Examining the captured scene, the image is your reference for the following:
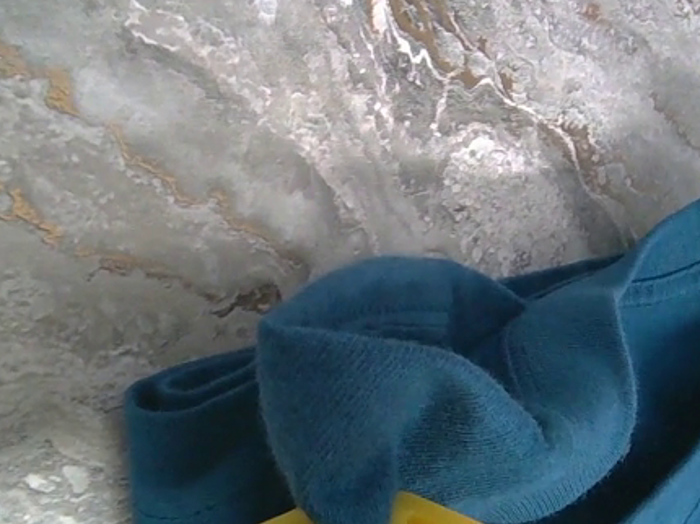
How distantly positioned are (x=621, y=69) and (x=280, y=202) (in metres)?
0.14

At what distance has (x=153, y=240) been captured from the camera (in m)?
0.11

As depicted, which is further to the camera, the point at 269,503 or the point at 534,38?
the point at 534,38

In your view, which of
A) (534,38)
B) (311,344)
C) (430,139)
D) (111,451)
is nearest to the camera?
(311,344)

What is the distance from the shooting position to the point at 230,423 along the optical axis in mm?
112

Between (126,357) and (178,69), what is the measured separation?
0.168ft

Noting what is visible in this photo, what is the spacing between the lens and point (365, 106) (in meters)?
0.14

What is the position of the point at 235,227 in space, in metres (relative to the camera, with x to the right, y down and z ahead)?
(-0.022, -0.007, 0.123)

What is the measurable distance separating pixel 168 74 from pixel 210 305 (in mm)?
42

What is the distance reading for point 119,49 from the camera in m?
0.11

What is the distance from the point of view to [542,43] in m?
0.18

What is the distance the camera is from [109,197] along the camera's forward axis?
0.352 feet

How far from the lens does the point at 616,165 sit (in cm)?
20.9

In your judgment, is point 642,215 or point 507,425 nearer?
point 507,425

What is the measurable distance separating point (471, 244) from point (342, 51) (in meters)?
0.06

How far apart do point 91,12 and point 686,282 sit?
16.7 cm

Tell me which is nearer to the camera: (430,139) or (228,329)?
(228,329)

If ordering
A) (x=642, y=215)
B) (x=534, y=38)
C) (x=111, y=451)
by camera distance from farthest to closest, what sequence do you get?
(x=642, y=215)
(x=534, y=38)
(x=111, y=451)

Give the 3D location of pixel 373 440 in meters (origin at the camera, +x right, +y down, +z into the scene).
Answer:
(0.003, 0.023, 0.082)

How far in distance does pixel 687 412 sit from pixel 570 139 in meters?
0.09

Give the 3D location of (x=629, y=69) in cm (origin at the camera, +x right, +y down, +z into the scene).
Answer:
(9.2, -6.3, 21.0)

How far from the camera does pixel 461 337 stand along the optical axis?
0.14 m

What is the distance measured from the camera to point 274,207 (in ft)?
0.42
